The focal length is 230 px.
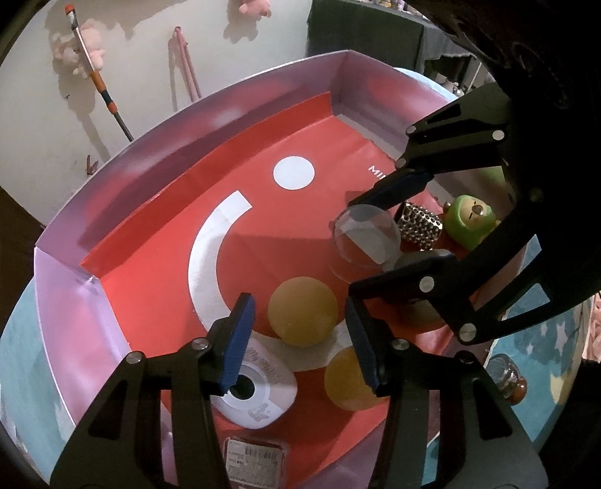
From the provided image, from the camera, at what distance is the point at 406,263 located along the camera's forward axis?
129 millimetres

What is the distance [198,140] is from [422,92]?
181 mm

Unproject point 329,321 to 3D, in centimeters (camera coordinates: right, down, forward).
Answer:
(1.7, 4.3, 11.7)

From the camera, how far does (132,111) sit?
72.0 cm

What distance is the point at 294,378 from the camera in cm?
10.7

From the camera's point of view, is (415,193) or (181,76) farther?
(181,76)

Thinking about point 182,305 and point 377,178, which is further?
point 377,178

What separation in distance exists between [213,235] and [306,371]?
0.351ft

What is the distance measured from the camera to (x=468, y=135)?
0.088 metres

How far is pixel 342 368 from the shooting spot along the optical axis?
102 millimetres

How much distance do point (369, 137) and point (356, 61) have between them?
0.078 meters

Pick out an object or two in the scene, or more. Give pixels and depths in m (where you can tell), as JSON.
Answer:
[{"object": "yellow ball", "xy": [302, 316], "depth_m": 0.117}, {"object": "glass", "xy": [366, 241]}, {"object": "small jar", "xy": [507, 380]}, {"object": "green toy", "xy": [470, 222], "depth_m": 0.127}, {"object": "white gadget", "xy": [259, 391], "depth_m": 0.093}]

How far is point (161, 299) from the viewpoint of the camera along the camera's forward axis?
0.134 meters

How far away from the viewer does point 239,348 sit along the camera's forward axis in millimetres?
87

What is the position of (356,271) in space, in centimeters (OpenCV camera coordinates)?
(3.7, 2.0, 14.4)

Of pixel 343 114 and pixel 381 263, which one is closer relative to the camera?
pixel 381 263

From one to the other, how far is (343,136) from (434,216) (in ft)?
0.355

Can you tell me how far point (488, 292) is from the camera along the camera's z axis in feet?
0.405
